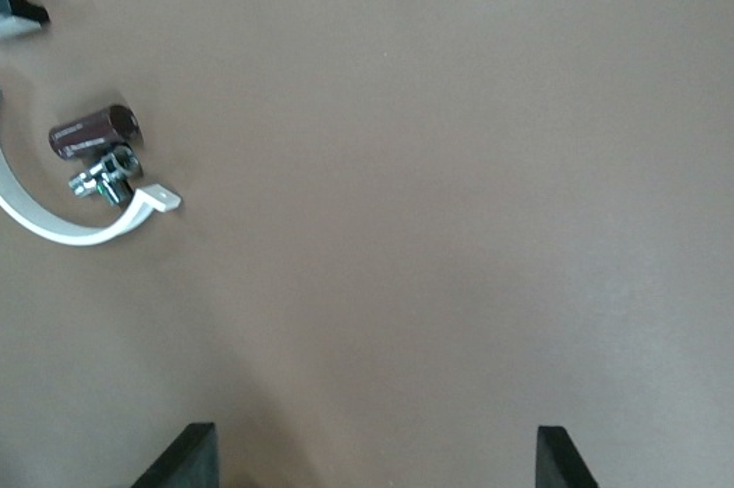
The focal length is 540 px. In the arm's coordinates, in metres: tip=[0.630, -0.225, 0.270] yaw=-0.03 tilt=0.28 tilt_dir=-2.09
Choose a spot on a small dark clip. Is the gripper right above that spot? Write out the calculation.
Small dark clip: at (2, 9)
Where the gripper would land: (442, 216)
Gap right in the picture ≈ -0.316 m
Gap up in the picture ≈ 0.158 m
Picture right, in the arm's axes = (cos(yaw), sin(yaw)) = (cos(-0.03), sin(-0.03)) = (1.000, -0.030)
Picture up, in the arm's axes = (-sin(yaw), cos(yaw)) = (0.030, 1.000)
Move = gap right × picture right + gap up × picture up = -0.316 × (1.000, -0.030) + 0.158 × (0.030, 1.000) = (-0.311, 0.167) m
Target = tip + move = (0.630, -0.225) + (-0.311, 0.167) = (0.319, -0.058) m
Length of the move = √((-0.311)² + 0.167²) = 0.353 m
Lined up (within 0.02 m)? 0.353 ≥ 0.02, so no
